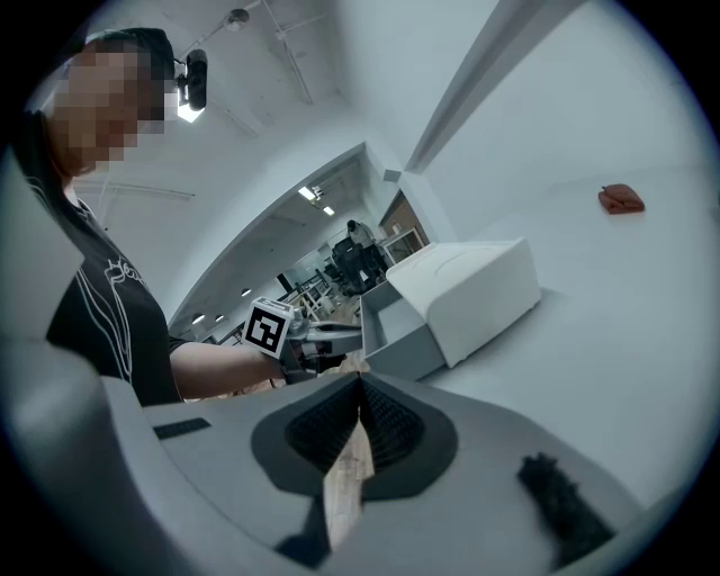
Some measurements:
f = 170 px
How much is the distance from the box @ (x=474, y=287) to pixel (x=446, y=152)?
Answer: 165.2 centimeters
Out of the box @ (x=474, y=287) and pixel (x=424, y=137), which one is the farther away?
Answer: pixel (x=424, y=137)
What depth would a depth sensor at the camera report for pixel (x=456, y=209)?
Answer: 158.0 centimeters
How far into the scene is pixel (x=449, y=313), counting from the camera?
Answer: 14.7 centimeters
